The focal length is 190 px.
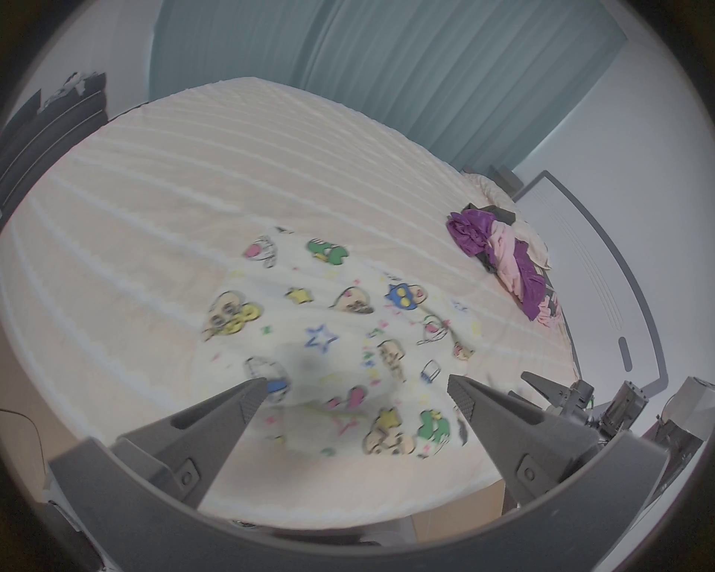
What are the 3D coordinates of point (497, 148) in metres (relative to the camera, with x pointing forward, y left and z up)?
(1.150, -1.163, 1.138)

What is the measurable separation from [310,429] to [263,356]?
81 millimetres

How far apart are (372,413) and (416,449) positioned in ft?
0.235

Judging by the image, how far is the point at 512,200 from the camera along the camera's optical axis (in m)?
1.151

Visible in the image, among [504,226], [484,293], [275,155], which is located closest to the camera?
[275,155]

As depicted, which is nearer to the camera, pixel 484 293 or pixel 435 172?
pixel 484 293

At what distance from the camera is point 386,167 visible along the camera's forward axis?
51.9 cm

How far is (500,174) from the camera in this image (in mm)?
1232

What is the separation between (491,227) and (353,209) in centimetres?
38.5

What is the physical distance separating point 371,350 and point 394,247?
0.204m

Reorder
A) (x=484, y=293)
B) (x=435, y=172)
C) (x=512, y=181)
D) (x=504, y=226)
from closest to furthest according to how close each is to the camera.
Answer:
(x=484, y=293) → (x=504, y=226) → (x=435, y=172) → (x=512, y=181)

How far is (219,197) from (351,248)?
0.212 m

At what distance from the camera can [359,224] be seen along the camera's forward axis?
0.321m

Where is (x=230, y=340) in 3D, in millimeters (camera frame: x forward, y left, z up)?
(124, 92, -40)

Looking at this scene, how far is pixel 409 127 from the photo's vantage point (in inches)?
44.24

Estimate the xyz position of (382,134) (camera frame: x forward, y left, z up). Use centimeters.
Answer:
(74.1, -11.8, 69.4)

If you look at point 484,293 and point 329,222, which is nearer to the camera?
point 329,222

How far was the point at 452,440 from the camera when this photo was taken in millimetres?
185

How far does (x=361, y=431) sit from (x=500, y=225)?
22.48 inches

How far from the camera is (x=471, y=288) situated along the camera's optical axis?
0.382 meters

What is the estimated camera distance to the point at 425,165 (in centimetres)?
73.8

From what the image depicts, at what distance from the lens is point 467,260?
439 mm

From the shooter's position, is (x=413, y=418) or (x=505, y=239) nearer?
(x=413, y=418)
